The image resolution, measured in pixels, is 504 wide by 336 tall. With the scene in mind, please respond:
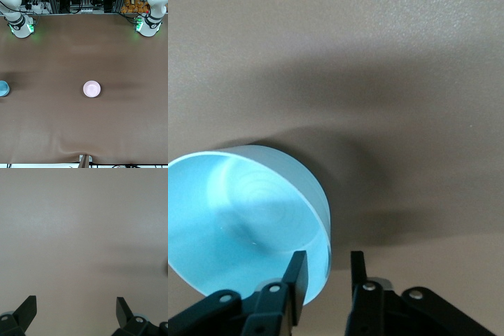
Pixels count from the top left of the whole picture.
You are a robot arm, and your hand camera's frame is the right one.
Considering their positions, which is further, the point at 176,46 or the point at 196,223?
the point at 196,223

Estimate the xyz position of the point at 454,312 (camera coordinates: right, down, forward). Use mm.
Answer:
(44, 53, 97)

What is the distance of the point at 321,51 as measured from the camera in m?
0.157

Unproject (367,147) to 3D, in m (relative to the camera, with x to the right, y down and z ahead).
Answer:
(0.020, -0.013, 0.175)

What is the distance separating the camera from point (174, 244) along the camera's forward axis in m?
0.188

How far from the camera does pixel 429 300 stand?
0.104 meters

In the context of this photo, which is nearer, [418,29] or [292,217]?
[418,29]

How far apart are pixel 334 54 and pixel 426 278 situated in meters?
0.174

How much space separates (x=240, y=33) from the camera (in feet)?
0.533

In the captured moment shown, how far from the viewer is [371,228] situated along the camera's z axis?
199 mm

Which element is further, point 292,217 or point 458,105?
point 292,217

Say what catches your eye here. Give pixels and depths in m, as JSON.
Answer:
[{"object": "blue bowl", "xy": [236, 220], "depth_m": 0.215}]

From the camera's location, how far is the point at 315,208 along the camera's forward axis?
0.150 meters

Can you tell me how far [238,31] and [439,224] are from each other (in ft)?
0.585

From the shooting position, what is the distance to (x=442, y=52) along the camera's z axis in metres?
0.143

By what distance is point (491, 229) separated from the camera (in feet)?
0.584

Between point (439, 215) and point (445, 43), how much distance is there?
0.352 ft

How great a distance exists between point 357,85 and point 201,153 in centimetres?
9.7
